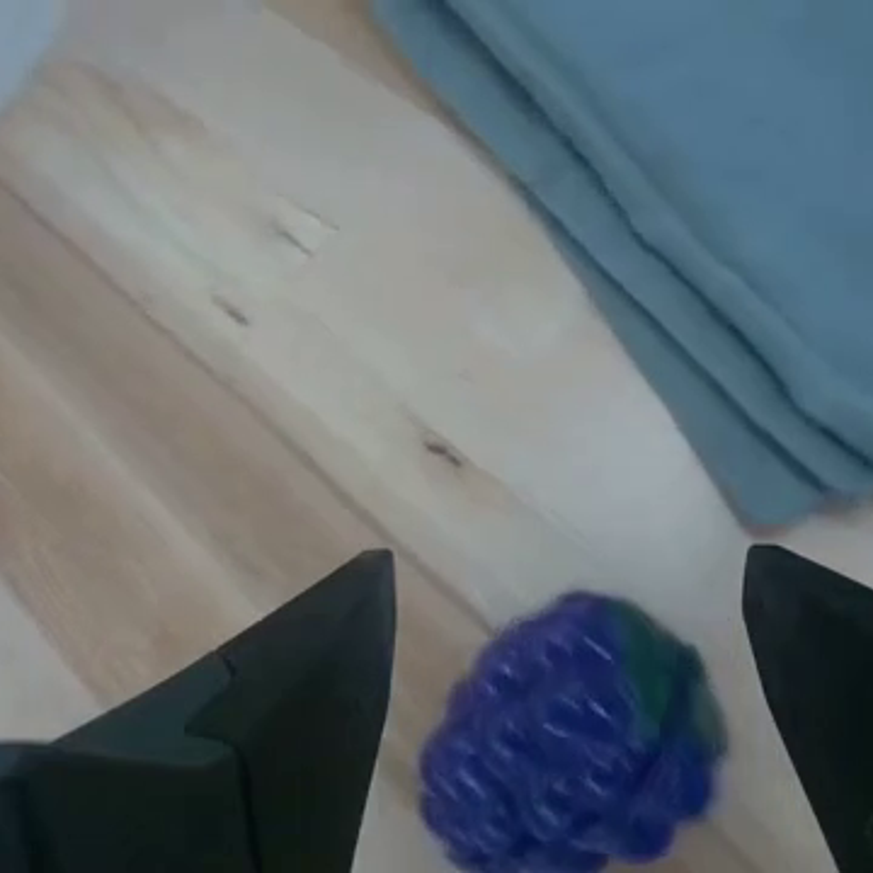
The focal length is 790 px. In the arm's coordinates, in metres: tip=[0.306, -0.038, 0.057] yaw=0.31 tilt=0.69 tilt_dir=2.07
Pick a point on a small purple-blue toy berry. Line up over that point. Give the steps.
Small purple-blue toy berry: at (573, 738)
Spot straight below the gripper: (588, 603)
Error right in the image ≈ -0.003 m
Error up in the image ≈ -0.023 m
Image right, in the arm's axes = (cos(yaw), sin(yaw)) = (cos(0.31), sin(0.31)) = (0.952, 0.305)
Image up, in the arm's axes = (-sin(yaw), cos(yaw)) = (-0.305, 0.952)
Move = error right × image right + error up × image up = -0.003 × (0.952, 0.305) + (-0.023) × (-0.305, 0.952) = (0.004, -0.023) m
New position = tip + move = (0.306, -0.038) + (0.004, -0.023) = (0.310, -0.061) m
Distance to move = √(0.004² + (-0.023)²) = 0.023 m
Lined up before moving (within 0.02 m)? 0.023 ≥ 0.02, so no
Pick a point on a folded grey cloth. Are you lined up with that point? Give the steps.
Folded grey cloth: at (859, 221)
Spot straight below the gripper: (588, 603)
Error right in the image ≈ 0.064 m
Error up in the image ≈ 0.089 m
Image right, in the arm's axes = (cos(yaw), sin(yaw)) = (cos(0.31), sin(0.31)) = (0.952, 0.305)
Image up, in the arm's axes = (-sin(yaw), cos(yaw)) = (-0.305, 0.952)
Move = error right × image right + error up × image up = 0.064 × (0.952, 0.305) + 0.089 × (-0.305, 0.952) = (0.034, 0.104) m
New position = tip + move = (0.306, -0.038) + (0.034, 0.104) = (0.340, 0.066) m
Distance to move = √(0.034² + 0.104²) = 0.109 m
Lined up (within 0.02 m)? 0.109 ≥ 0.02, so no
